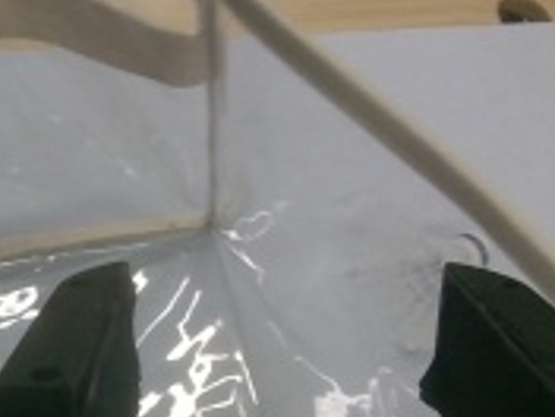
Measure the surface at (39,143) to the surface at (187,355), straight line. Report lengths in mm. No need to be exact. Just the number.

135

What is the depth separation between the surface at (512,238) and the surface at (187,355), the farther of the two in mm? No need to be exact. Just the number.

174

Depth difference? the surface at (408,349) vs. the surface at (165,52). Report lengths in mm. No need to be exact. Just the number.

158

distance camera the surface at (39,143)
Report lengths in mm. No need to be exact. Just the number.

353

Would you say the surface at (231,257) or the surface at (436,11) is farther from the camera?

surface at (436,11)

